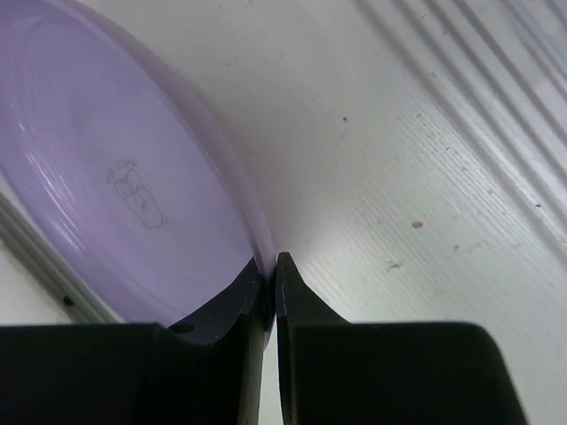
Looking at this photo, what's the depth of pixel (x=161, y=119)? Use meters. Pixel (x=161, y=119) sits about 0.182 m away.
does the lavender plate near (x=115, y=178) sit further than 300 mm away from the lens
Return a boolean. False
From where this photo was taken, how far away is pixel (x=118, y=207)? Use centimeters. 21.0 cm.
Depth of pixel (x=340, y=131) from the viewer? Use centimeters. 19.1 cm.
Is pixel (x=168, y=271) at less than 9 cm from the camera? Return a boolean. False
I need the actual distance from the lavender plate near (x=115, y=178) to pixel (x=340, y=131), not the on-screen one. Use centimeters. It comes to 13.2 cm.
